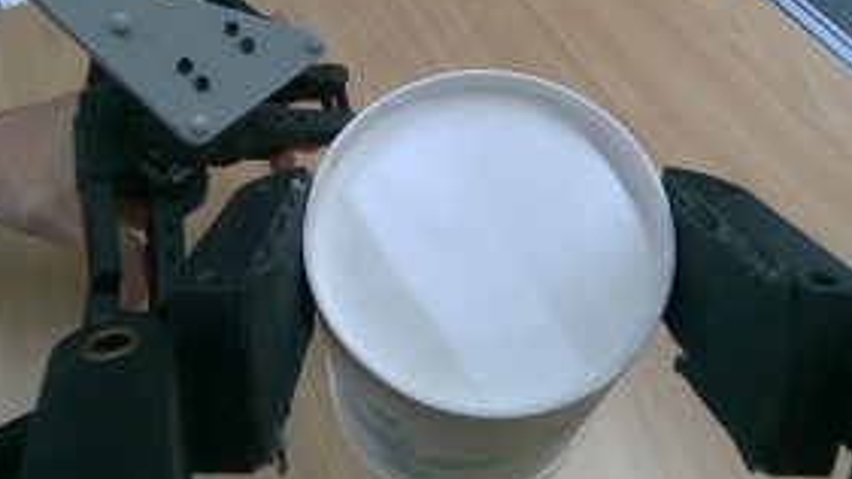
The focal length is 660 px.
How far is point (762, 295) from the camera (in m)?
0.08
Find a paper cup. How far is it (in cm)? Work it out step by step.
Pixel: (486, 231)
Endpoints: (322, 317), (671, 249)
Size in pixels = sqrt((671 - 322)^2 + (317 - 249)^2) = 356 px
True size ≈ 4.9 cm
Distance from the camera = focal length * true size / size in pixels = 660 * 4.9 / 356 = 9.1 cm
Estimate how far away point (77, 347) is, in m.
0.07
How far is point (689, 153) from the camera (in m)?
0.43
